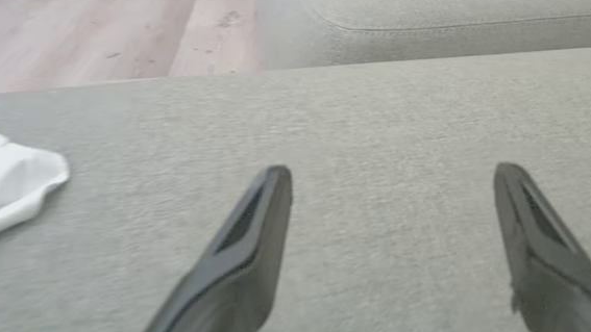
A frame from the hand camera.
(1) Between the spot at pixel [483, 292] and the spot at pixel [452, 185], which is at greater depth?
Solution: The spot at pixel [452, 185].
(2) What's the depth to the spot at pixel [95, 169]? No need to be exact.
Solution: 240mm.
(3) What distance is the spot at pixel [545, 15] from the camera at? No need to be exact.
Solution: 517mm.
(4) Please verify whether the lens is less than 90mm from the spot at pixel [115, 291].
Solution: No.
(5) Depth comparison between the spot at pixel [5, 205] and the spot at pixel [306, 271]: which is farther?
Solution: The spot at pixel [5, 205].
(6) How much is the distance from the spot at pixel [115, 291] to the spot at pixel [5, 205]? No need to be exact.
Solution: 66mm.
